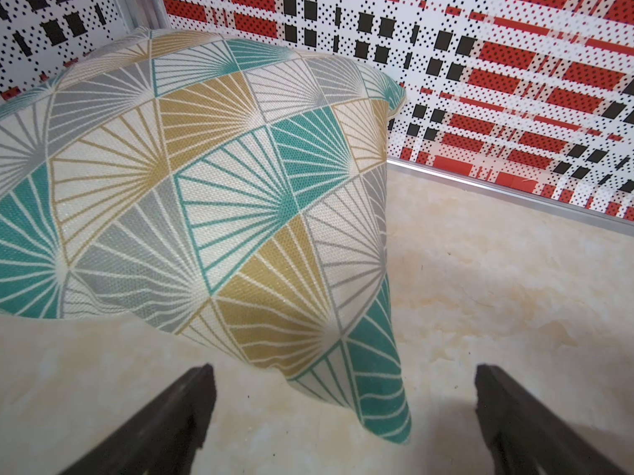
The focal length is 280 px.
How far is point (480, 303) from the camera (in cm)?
34.0
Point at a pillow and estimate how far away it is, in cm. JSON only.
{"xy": [169, 188], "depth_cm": 17.3}
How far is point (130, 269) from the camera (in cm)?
16.3
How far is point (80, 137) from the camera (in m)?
0.186
